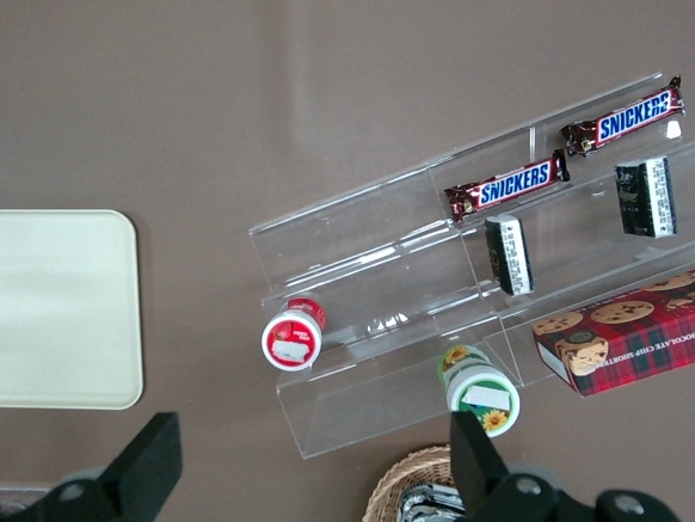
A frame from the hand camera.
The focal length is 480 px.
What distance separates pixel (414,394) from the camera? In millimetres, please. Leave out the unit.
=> 523
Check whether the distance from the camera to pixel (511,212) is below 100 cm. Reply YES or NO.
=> YES
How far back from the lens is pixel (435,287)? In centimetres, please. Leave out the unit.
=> 58.5
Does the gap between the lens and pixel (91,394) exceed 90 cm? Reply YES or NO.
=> NO
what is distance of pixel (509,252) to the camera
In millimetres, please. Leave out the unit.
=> 430
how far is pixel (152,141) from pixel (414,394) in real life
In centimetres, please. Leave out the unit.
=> 42.8
